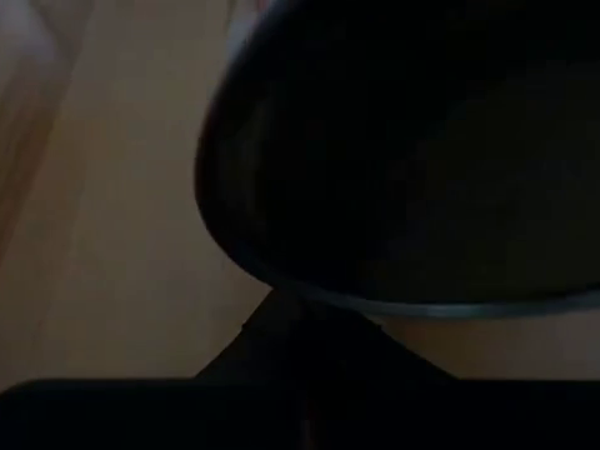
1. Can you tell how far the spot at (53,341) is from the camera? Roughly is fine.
11 cm
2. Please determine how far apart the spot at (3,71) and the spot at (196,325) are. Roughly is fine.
16 cm
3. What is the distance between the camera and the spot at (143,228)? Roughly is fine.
13 cm
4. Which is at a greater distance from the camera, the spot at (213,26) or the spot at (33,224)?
the spot at (213,26)
